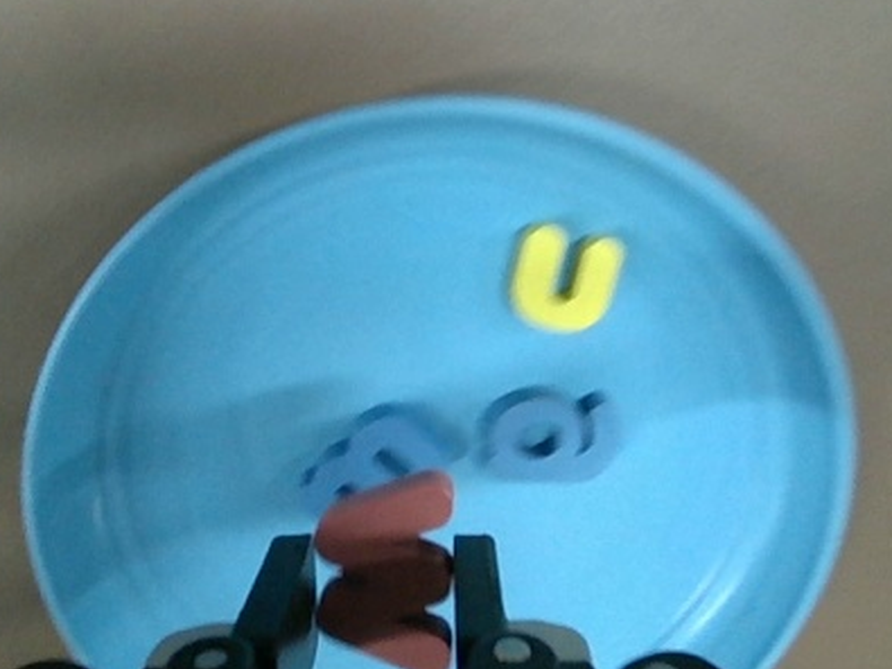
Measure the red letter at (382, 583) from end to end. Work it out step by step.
True size ≈ 2.8 cm
Edges: (380, 662), (385, 488)
Size in pixels = √((385 - 380)² + (662 - 488)²) = 174 px
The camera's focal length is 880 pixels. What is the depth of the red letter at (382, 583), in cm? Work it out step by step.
Distance from the camera = focal length × true size / size in pixels = 880 × 2.8 / 174 = 14.2 cm
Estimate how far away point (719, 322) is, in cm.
21.1
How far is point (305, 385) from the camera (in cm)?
21.6
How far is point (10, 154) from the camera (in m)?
0.200
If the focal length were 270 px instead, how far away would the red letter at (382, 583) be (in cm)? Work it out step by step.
Distance from the camera = focal length × true size / size in pixels = 270 × 2.8 / 174 = 4.3 cm
